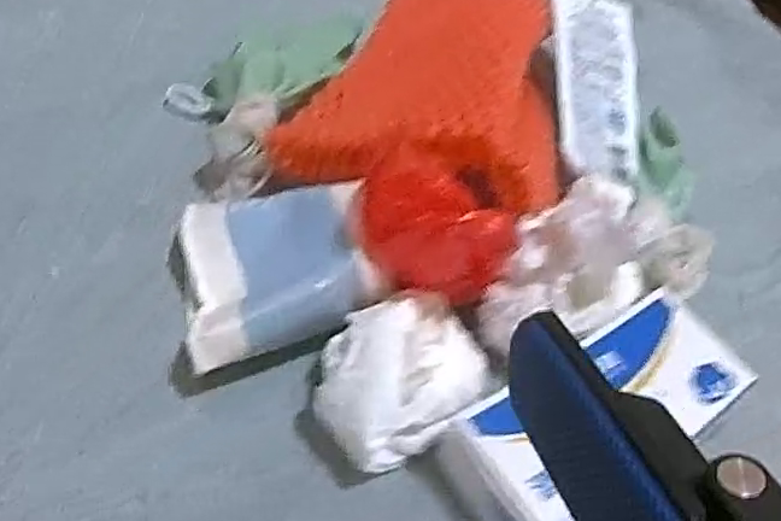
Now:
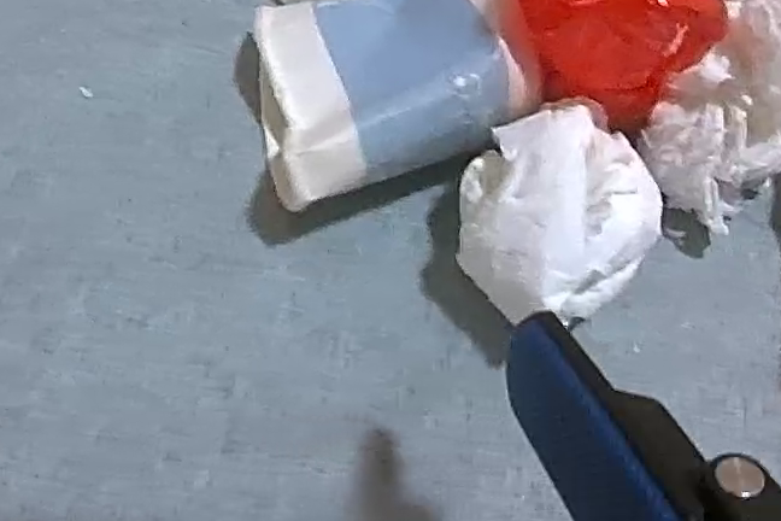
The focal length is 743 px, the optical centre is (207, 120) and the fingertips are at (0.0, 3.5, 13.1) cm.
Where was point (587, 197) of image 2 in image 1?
[403, 370]
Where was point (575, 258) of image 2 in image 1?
[394, 415]
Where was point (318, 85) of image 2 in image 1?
[224, 275]
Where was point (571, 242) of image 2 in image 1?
[390, 403]
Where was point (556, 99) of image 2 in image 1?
[398, 290]
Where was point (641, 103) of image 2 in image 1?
[470, 288]
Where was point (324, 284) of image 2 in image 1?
[226, 431]
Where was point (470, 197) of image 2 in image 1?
[328, 364]
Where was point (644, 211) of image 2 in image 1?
[459, 375]
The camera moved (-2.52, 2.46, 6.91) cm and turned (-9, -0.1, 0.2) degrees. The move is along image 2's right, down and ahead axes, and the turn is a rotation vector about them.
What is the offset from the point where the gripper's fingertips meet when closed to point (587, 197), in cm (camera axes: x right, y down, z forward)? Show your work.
Same point in image 1: (403, 370)
Lens distortion: too large to triangulate
Estimated depth: about 15.2 cm
Right of the camera: about 8.6 cm
Down from the camera: about 1.7 cm
Offset = (right, down, depth) - fingertips = (8.6, 1.7, 15.2) - (0.0, 3.5, 13.1) = (8.6, -1.8, 2.1) cm
Between the fingers? no
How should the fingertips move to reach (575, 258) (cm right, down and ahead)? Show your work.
Same point in image 1: (394, 415)
Lens distortion: too large to triangulate
Estimated depth: about 14.8 cm
Right of the camera: about 8.1 cm
Down from the camera: about 3.1 cm
Offset = (right, down, depth) - fingertips = (8.1, 3.1, 14.8) - (0.0, 3.5, 13.1) = (8.1, -0.4, 1.7) cm
Between the fingers? no
